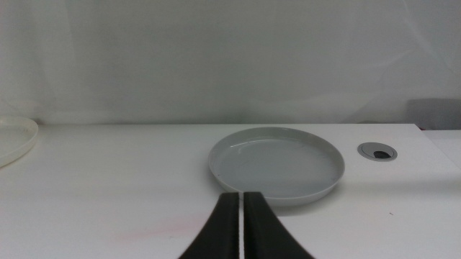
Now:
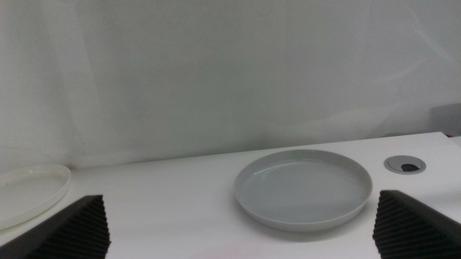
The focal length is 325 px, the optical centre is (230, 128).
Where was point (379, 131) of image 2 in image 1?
[357, 117]
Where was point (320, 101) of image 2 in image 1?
[303, 81]
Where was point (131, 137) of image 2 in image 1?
[106, 97]
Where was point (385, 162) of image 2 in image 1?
[358, 147]
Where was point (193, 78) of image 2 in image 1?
[176, 42]
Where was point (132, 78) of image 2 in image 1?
[112, 34]
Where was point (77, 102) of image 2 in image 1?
[50, 53]
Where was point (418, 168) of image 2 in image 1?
[389, 156]
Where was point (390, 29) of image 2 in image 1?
[381, 16]
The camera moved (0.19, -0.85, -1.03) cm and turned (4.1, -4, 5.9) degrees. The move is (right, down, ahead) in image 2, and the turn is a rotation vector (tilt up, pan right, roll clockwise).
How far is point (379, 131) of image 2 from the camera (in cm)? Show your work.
In image 1: (357, 117)
Lens distortion: small
With the camera's turn undone = (357, 117) rotated by (-4.1, 4, -5.9) degrees = (383, 126)
Parallax in y = 126 - 131 = -5 px, too small to triangulate
Depth by eye ≈ 62.2 cm
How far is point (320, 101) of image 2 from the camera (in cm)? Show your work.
In image 1: (303, 81)
Lens distortion: small
With the camera's turn undone = (303, 81) rotated by (-4.1, 4, -5.9) degrees = (322, 95)
Parallax in y = 95 - 101 = -6 px, too small to triangulate
Depth by eye ≈ 59.3 cm
